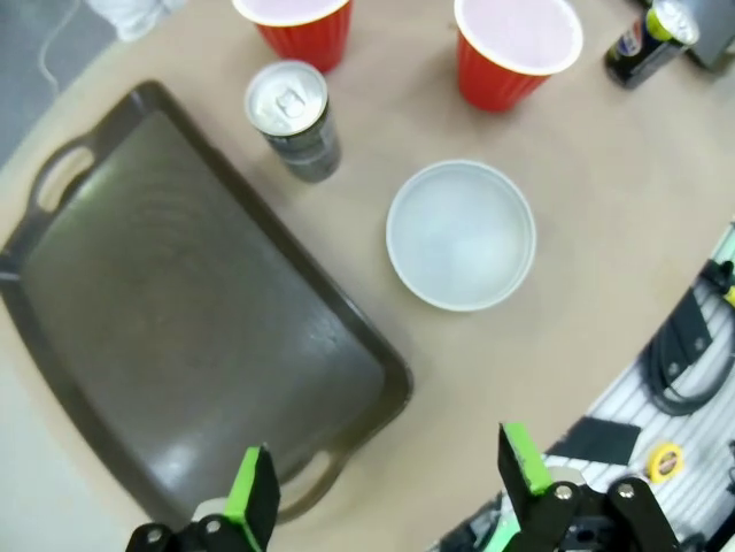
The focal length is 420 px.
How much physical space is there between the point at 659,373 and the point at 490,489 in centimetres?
28.8

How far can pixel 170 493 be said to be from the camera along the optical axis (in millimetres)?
319

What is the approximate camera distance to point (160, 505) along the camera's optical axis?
1.039ft

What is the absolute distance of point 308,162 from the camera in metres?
0.295

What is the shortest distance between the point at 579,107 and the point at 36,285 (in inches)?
20.98

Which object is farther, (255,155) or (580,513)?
(255,155)

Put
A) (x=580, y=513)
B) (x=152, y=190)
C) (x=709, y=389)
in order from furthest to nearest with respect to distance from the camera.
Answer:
1. (x=709, y=389)
2. (x=152, y=190)
3. (x=580, y=513)

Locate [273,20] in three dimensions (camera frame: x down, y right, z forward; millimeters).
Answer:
(-184, -59, 246)

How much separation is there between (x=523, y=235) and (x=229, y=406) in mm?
277

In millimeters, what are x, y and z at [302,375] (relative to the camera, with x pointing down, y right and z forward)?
(72, -45, 327)

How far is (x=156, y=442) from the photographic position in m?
0.317

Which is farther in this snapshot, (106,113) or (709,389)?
(709,389)

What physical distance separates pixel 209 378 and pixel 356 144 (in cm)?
23.8

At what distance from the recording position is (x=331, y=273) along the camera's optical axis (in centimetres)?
35.0

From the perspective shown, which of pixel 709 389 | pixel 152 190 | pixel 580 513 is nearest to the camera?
pixel 580 513

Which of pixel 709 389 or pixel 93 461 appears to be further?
pixel 709 389

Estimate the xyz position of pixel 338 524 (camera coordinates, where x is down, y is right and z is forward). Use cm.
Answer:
(21.9, -1.9, 33.8)

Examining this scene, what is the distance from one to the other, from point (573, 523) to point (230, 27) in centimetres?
45.7

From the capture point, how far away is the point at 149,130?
1.054 ft

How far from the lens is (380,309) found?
352mm

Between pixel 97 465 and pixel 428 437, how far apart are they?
316 mm

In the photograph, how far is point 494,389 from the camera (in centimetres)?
33.8

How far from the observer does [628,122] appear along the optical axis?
318 millimetres
